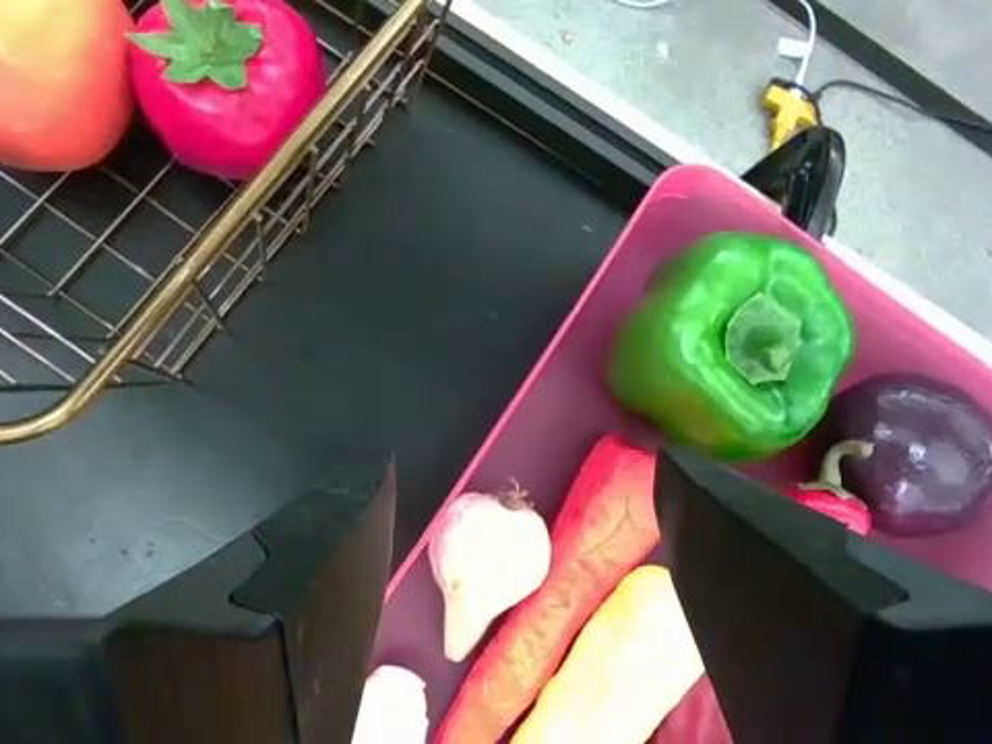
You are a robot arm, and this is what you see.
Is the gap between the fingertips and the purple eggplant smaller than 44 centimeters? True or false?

true

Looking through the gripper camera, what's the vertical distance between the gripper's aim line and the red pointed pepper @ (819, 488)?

6.9 centimeters down relative to the gripper axis.

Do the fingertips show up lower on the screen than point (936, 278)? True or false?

True.

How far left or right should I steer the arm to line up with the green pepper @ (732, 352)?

It comes to 7.3 centimeters to the right.

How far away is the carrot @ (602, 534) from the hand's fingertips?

Close to 14.4 centimeters.

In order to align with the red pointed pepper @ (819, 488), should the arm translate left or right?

Right!

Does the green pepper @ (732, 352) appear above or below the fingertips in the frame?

In the frame, the green pepper @ (732, 352) is above the fingertips.

